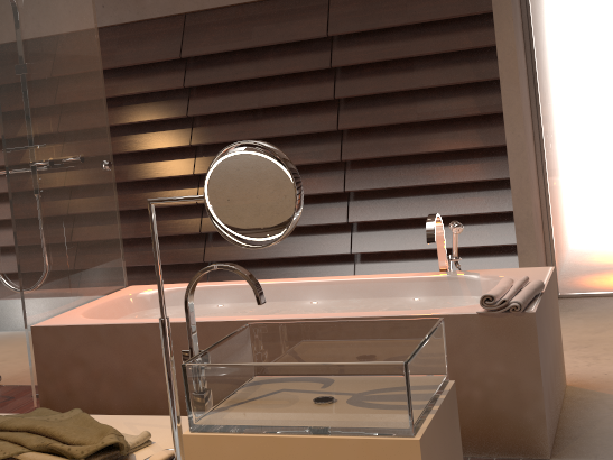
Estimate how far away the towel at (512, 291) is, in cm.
350.1
